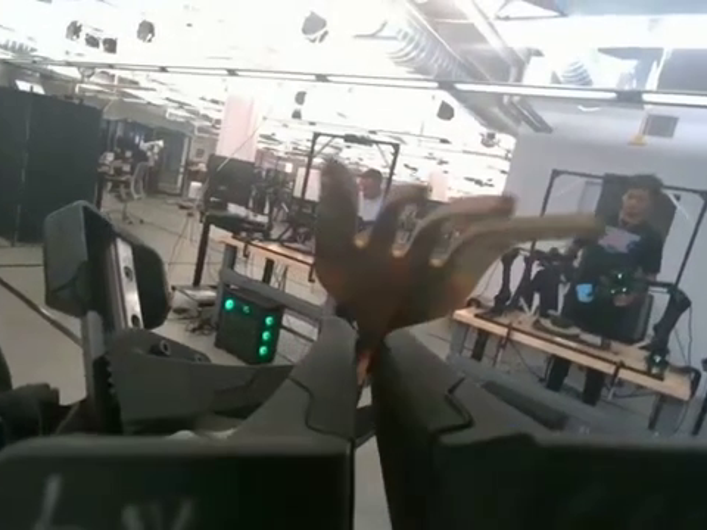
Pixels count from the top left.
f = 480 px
The estimated distance from the surface at (285, 134) to the surface at (189, 172) is 3 ft.
As the crow flies, the surface at (71, 165) to the surface at (295, 89) is 6 ft.
Seen from the camera, the surface at (239, 52) lies at a depth of 14 ft.
The straight-line distance between the surface at (239, 52) and the surface at (186, 131) is 3 ft.
